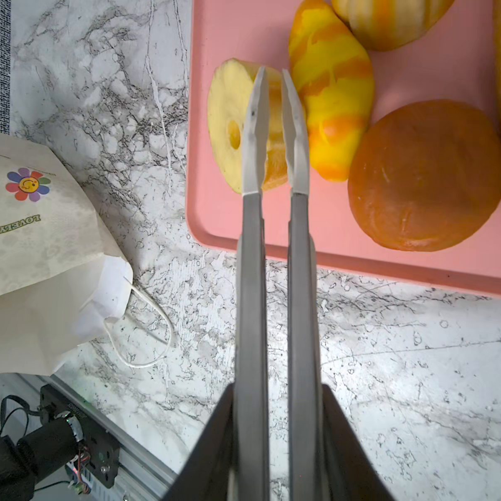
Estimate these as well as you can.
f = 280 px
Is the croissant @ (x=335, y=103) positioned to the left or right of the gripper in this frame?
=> right
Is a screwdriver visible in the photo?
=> No, none is visible.
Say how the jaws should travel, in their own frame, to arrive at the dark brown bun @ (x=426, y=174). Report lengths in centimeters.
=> right by 8.8 cm, up by 4.7 cm and forward by 10.0 cm
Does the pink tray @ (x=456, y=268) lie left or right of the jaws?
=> right
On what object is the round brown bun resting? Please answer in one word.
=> Tray
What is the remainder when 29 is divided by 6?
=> The remainder is 5.
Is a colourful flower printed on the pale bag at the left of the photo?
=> Yes, a colourful flower with a smiling face is printed on the bag.
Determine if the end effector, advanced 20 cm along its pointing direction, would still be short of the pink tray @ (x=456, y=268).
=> no
